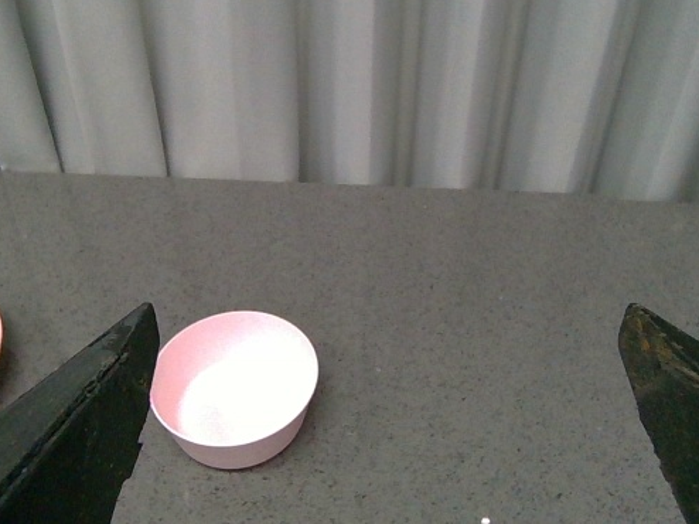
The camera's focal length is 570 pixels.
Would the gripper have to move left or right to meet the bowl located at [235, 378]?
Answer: That's left.
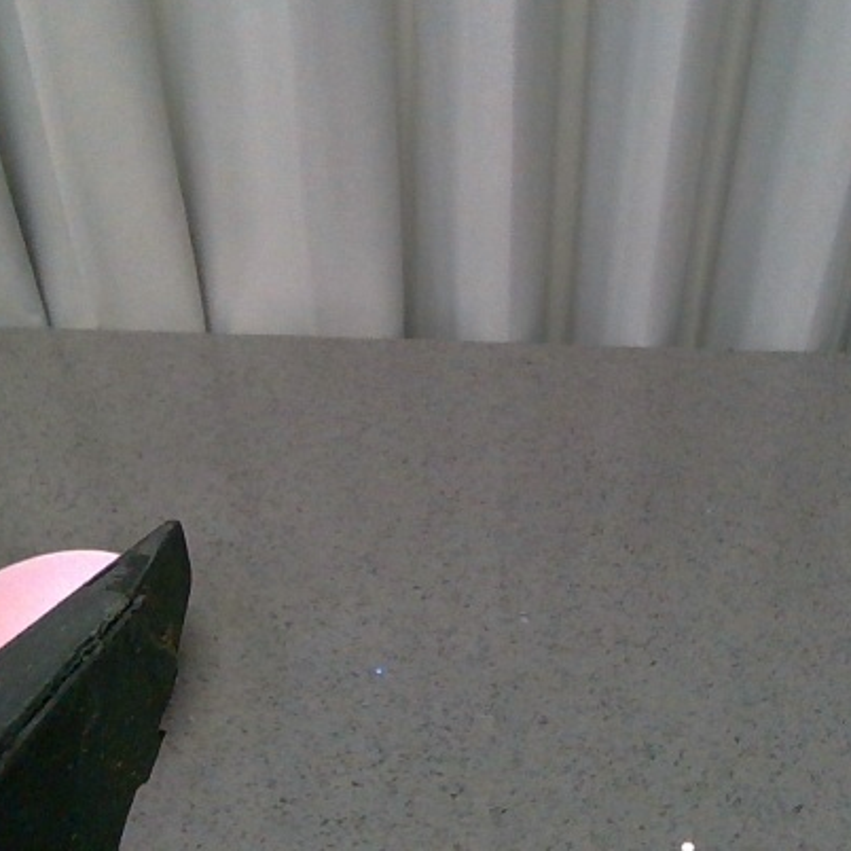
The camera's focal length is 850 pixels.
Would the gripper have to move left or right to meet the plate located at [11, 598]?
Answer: That's left.
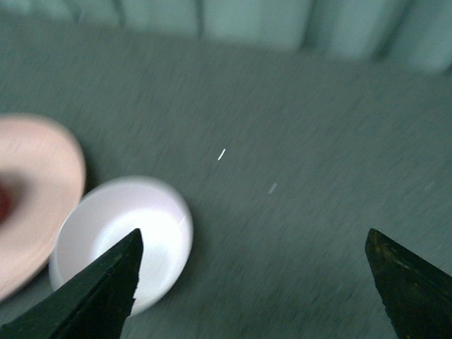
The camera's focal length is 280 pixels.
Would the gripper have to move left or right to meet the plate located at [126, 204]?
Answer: That's left.
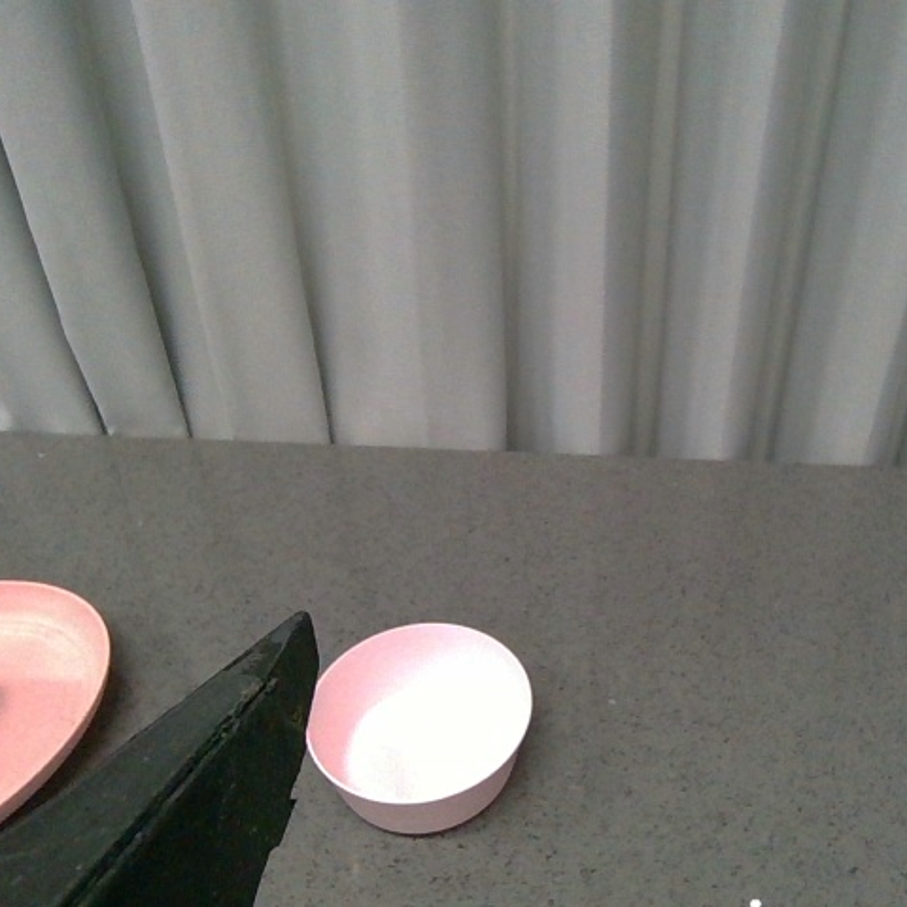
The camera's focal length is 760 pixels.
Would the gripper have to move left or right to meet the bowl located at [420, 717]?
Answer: That's left.
